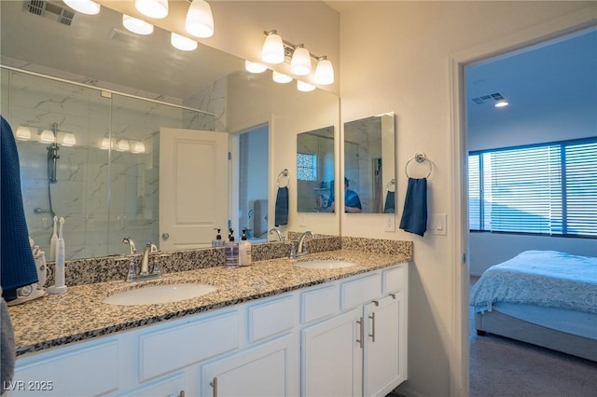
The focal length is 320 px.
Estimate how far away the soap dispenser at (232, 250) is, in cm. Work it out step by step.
Endpoints: (231, 228), (231, 267)
Physical span: about 20.8 cm
Span in pixels = 267 - 228 = 39 px
Depth = focal length * physical span / span in pixels = 320 * 20.8 / 39 = 170.7 cm
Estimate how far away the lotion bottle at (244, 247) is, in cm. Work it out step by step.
Endpoints: (245, 229), (245, 266)
Physical span: about 20.2 cm
Span in pixels = 266 - 229 = 37 px
Depth = focal length * physical span / span in pixels = 320 * 20.2 / 37 = 174.7 cm
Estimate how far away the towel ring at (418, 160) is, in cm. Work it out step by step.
Endpoints: (404, 166), (433, 166)
Physical span: about 18.2 cm
Span in pixels = 433 - 404 = 29 px
Depth = focal length * physical span / span in pixels = 320 * 18.2 / 29 = 200.8 cm
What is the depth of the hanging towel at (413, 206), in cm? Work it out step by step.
Endpoints: (423, 177), (412, 233)
Physical span: about 35.1 cm
Span in pixels = sqrt((423 - 412)^2 + (233 - 177)^2) = 57 px
Depth = focal length * physical span / span in pixels = 320 * 35.1 / 57 = 197.1 cm
